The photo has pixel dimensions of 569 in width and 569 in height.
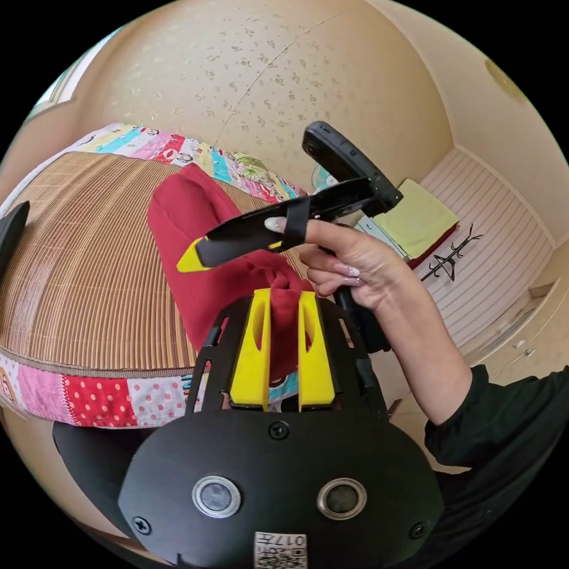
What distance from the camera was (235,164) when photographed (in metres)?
1.184

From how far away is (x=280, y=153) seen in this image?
146.9cm

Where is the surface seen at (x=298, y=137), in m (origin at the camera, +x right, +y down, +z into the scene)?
(0.125, -1.441, 1.372)

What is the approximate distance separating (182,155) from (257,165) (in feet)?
2.093

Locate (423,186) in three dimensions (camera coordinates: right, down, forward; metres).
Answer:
(2.337, -1.711, 2.127)

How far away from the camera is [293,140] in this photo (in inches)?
54.63

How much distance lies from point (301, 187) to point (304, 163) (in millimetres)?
296

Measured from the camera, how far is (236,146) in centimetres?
127.4

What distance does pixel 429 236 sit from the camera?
6.023 feet

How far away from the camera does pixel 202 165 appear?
2.657ft

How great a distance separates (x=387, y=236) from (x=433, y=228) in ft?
2.280

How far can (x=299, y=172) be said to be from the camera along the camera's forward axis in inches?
66.62

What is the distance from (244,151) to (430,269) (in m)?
2.707

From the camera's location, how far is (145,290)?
262mm

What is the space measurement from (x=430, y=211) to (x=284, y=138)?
2.092m

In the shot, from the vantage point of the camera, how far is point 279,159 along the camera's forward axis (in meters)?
1.511

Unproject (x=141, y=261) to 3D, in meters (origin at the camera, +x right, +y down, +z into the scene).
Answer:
(-0.294, -0.051, 0.289)

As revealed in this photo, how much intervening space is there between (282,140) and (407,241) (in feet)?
6.667
